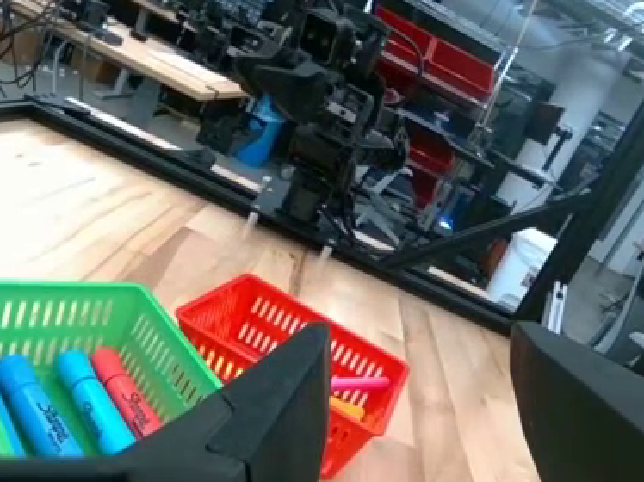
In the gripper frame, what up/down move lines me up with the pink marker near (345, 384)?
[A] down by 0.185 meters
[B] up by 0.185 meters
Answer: [A]
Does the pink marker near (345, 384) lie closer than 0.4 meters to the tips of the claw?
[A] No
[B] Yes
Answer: [B]
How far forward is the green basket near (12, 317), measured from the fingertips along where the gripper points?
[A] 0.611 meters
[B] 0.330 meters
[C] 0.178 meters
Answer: [C]
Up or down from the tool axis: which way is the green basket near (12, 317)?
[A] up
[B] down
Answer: [B]
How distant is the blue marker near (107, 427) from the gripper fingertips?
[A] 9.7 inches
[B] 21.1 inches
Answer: [A]
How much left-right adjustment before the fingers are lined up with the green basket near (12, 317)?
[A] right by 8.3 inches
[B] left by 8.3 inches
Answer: [B]
